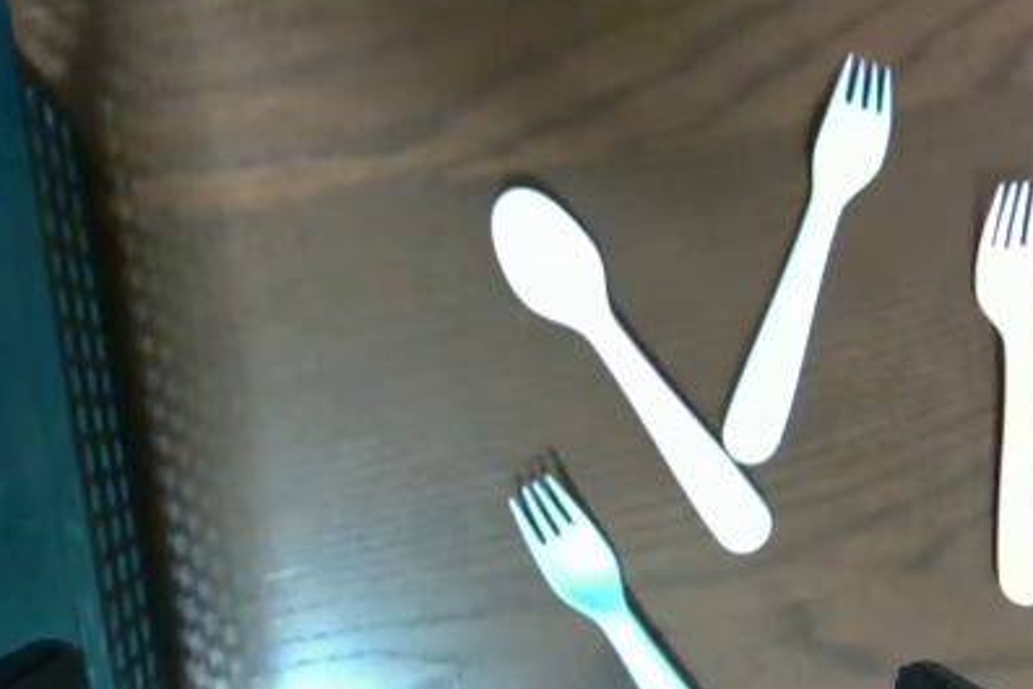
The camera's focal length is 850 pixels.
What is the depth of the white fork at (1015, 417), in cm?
32.7
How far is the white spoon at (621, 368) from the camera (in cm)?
31.5
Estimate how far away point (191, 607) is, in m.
0.31
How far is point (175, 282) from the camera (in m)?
0.31
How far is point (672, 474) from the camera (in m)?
0.32
